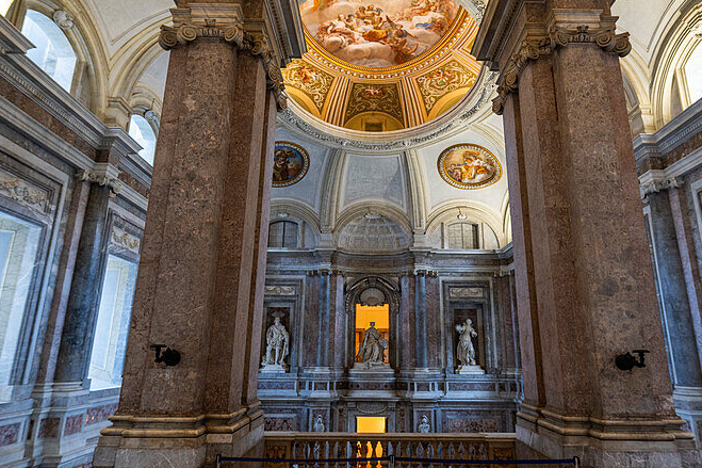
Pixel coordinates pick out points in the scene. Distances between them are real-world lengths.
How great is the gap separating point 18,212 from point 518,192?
29.6ft

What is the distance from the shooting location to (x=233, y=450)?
4724 mm

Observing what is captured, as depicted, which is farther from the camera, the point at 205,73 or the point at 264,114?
the point at 264,114

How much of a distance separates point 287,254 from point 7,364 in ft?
32.8

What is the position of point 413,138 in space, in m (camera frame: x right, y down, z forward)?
(2.24, -3.37, 16.51)

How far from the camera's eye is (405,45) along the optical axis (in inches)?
612

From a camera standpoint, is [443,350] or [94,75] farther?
[443,350]

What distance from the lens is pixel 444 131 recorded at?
53.4ft

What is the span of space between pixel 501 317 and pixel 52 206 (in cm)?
1456

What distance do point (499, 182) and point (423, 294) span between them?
5170mm

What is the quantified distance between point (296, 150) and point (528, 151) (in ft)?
43.4

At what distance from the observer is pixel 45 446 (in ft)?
32.1

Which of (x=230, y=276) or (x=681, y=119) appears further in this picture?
(x=681, y=119)

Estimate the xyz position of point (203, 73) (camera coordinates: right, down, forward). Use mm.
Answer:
(-1554, -1733, 5166)

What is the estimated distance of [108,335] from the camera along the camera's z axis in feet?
43.5

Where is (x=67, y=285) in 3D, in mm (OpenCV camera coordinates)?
(-6014, 1061, 10692)

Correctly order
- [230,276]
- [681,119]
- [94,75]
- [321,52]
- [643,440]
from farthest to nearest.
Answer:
[321,52] > [94,75] > [681,119] > [230,276] > [643,440]

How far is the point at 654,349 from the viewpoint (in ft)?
14.3

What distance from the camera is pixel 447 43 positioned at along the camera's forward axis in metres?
15.1

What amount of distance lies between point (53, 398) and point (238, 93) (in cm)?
812

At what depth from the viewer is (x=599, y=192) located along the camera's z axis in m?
4.65

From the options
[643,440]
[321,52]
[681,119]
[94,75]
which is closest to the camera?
[643,440]

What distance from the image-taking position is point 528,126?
5521 mm
